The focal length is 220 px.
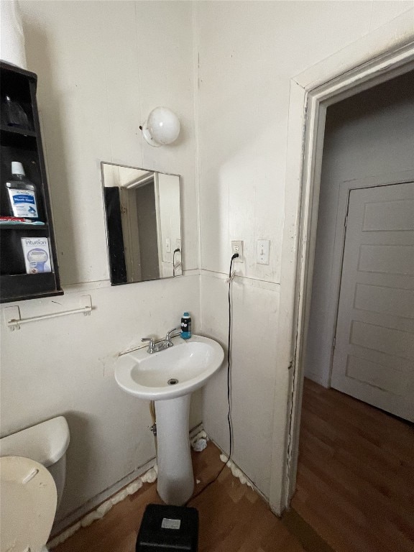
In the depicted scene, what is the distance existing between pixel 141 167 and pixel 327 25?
887 mm

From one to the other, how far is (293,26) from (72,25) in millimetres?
874

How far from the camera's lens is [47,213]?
2.59ft

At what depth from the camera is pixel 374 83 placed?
74 cm

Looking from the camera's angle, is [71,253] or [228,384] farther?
[228,384]

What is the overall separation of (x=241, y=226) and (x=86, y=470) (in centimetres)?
149

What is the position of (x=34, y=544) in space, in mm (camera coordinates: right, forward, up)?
(-489, 622, -763)

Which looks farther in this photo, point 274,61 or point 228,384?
point 228,384

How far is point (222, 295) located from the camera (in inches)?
51.4

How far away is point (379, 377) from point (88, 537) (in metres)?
2.22

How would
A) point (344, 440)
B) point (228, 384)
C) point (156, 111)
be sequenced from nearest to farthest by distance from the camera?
point (156, 111) < point (228, 384) < point (344, 440)

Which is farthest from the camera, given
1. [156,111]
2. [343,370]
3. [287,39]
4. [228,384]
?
[343,370]

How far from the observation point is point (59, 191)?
93cm

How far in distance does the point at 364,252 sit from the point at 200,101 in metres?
1.67

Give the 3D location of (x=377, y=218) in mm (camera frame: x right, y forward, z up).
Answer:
(1352, 1732, 453)

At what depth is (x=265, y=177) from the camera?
0.98 metres

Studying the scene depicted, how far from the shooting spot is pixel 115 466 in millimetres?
1238

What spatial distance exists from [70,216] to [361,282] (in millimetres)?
2135

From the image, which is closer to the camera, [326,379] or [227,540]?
[227,540]

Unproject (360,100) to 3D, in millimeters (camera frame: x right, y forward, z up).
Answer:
(1199, 1709, 1368)

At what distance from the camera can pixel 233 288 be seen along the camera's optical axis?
4.00 feet

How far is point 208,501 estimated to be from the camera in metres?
1.24

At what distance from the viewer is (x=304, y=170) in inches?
34.0
